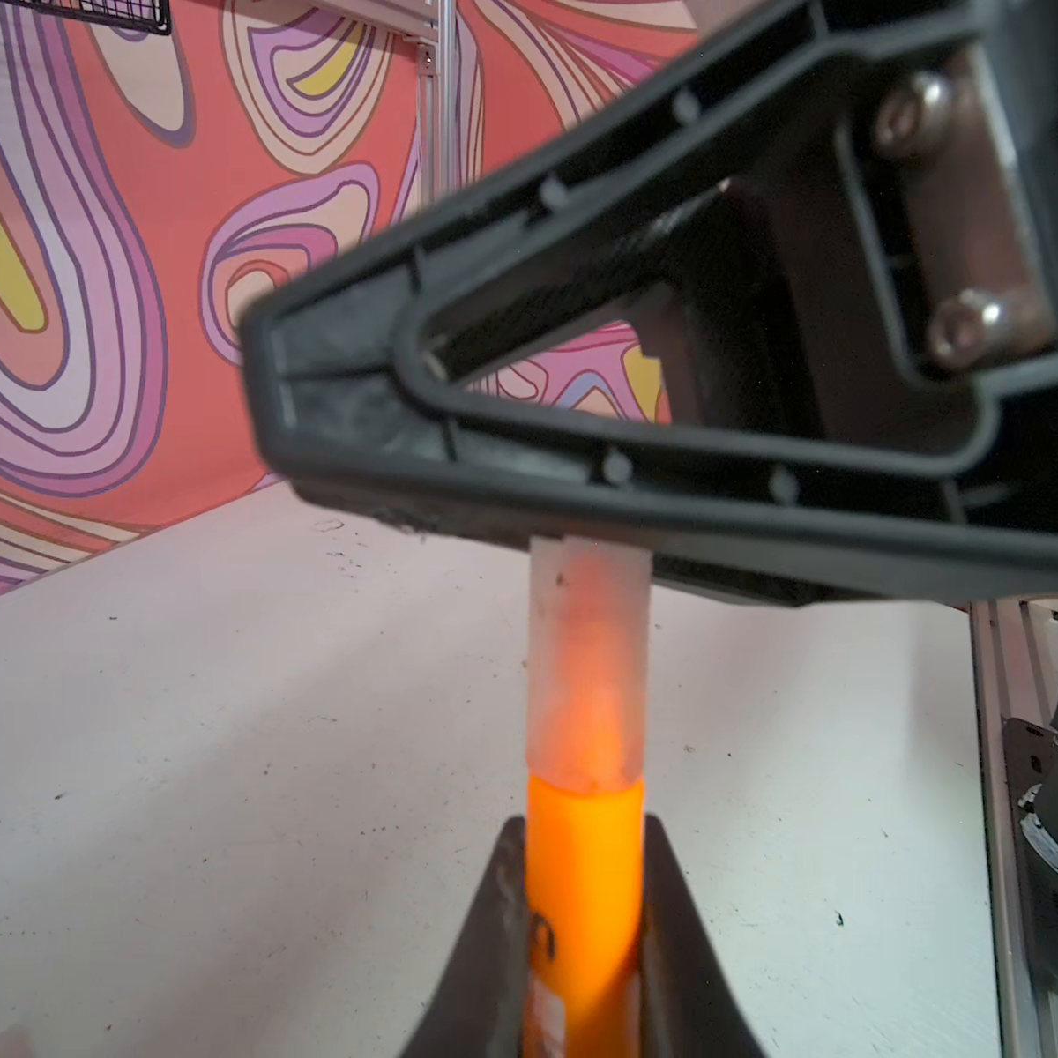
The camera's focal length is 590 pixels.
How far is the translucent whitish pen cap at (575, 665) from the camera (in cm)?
7.5
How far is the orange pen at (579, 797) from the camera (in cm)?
7.1
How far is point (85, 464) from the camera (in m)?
0.536
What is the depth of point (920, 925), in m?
0.317
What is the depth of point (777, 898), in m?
0.322
